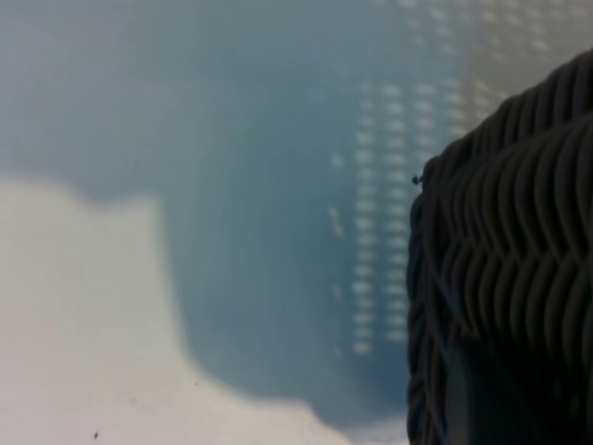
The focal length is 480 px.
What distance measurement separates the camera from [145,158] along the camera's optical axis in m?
0.10

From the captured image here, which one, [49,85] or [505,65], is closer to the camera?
[49,85]

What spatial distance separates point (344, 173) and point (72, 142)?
0.06 metres

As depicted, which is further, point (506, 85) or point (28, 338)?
point (506, 85)

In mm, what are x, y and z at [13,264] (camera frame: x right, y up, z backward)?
(-56, -10, -93)

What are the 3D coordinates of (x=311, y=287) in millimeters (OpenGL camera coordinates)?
(2, -19, -116)

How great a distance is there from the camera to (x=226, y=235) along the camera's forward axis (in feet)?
0.35

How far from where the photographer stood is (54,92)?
0.305ft

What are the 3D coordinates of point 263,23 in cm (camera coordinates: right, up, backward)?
(-0.8, 4.1, -10.5)

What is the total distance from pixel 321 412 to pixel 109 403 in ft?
0.17

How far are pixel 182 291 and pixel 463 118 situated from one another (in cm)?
8.3

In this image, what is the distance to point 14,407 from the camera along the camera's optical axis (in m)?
0.10

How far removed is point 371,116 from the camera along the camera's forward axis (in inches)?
4.59

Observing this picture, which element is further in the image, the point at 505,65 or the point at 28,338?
the point at 505,65

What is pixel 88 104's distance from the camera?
0.10m

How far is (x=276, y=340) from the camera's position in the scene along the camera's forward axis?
114 millimetres

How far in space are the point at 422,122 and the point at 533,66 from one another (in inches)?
1.50

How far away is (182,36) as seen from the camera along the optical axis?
10.0 centimetres

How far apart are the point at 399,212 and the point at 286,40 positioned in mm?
50

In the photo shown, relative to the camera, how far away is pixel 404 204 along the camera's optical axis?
12.2 cm

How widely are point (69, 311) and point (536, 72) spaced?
0.13 metres
